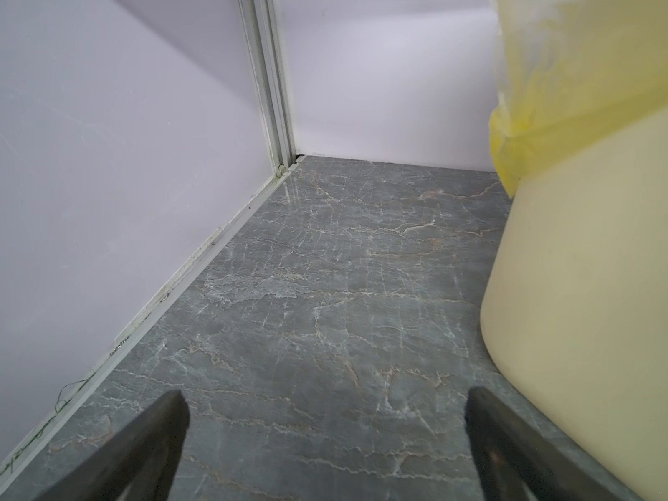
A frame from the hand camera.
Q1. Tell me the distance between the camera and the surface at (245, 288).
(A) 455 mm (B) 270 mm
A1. (B) 270 mm

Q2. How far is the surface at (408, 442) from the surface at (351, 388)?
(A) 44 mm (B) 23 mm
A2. (A) 44 mm

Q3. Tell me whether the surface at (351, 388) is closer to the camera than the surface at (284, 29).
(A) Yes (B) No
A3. (A) Yes

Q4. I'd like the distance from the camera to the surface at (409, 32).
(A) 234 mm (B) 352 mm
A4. (B) 352 mm

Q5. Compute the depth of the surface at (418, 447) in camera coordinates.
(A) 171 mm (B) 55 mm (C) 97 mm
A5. (A) 171 mm

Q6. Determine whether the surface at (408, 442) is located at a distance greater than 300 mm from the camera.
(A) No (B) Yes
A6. (A) No

